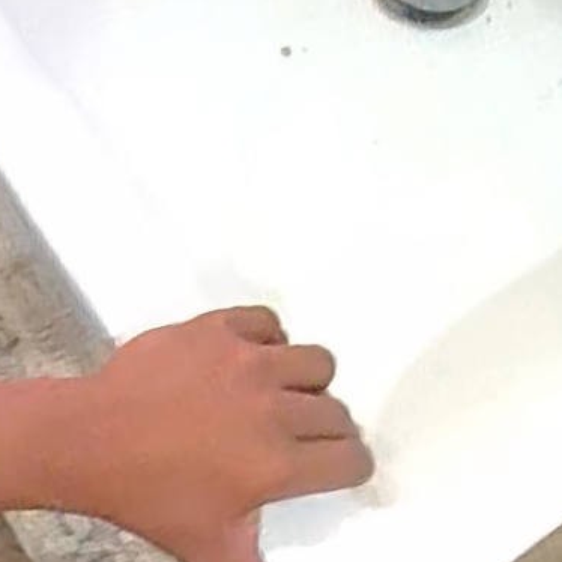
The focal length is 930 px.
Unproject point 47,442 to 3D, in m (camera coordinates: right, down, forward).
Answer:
(-0.085, 0.059, 0.328)

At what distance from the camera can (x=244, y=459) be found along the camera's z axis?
317 mm

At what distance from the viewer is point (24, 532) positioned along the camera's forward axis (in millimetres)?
477

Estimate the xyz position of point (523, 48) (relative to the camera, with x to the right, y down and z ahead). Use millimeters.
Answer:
(146, -141, 589)

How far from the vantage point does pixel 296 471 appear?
1.061 ft

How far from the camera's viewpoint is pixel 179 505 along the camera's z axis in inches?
12.71

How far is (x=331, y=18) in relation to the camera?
0.596m

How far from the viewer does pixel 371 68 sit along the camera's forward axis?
598 millimetres

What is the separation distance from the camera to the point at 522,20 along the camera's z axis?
1.932 ft

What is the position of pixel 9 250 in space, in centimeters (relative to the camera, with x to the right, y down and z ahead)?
(-16.0, -1.8, 53.1)

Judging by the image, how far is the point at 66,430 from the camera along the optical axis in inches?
12.98

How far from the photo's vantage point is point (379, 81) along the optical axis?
59.7 cm
